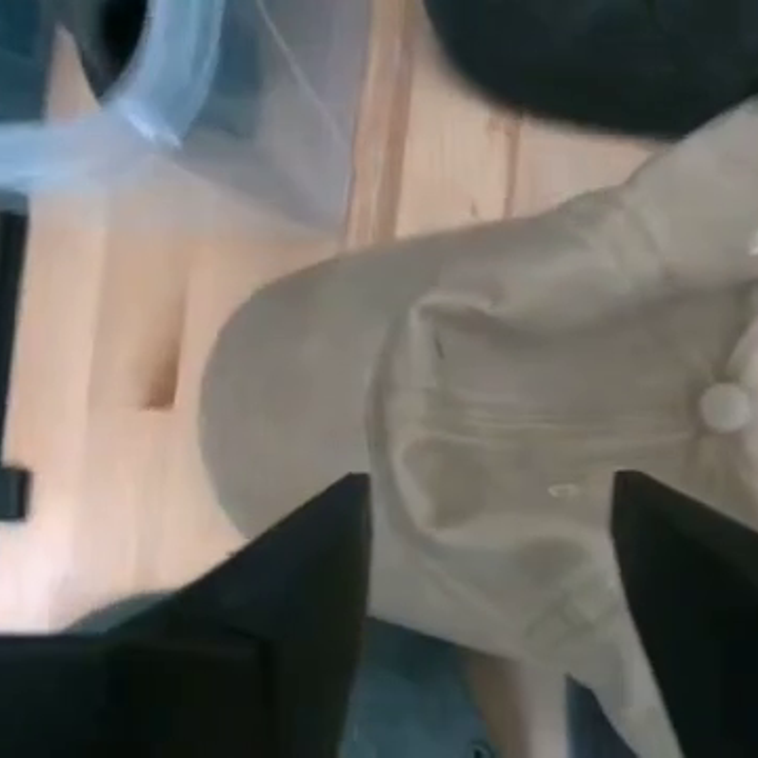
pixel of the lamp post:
not in this picture
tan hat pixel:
(548, 401)
